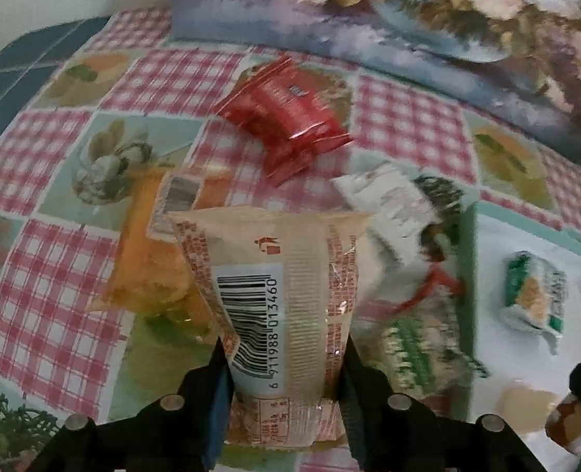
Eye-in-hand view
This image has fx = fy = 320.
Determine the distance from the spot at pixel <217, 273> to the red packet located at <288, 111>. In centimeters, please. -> 15.3cm.
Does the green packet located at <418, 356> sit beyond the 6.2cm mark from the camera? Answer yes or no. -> Yes.
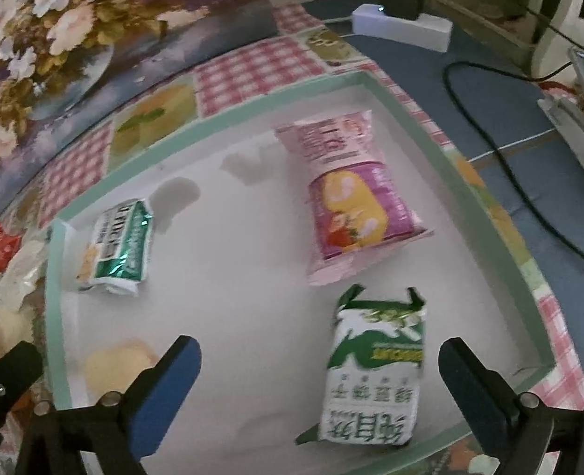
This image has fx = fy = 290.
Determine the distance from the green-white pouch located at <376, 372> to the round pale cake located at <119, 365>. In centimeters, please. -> 14.0cm.
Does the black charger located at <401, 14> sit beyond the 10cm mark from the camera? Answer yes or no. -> Yes.
